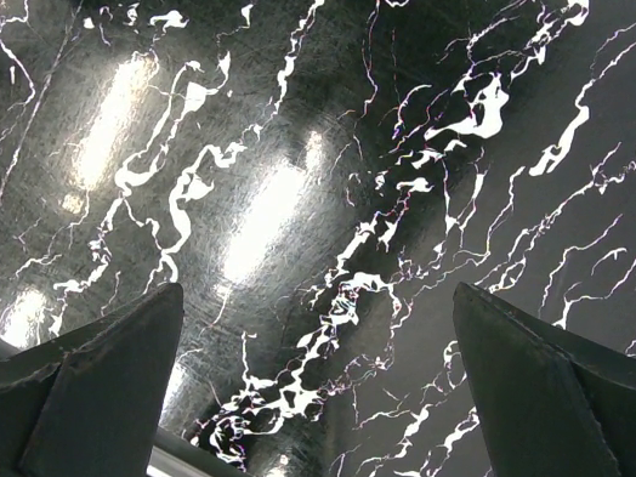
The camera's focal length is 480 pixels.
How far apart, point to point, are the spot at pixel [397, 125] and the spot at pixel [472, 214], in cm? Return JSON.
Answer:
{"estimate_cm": 8}
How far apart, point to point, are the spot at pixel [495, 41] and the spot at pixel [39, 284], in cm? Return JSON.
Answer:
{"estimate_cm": 37}
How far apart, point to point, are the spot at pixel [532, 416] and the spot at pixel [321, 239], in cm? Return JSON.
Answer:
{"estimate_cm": 25}
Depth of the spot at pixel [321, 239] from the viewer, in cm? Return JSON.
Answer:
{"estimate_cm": 34}
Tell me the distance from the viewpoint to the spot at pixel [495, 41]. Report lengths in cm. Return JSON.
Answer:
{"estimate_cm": 29}
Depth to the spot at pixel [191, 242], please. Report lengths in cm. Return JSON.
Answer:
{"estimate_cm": 34}
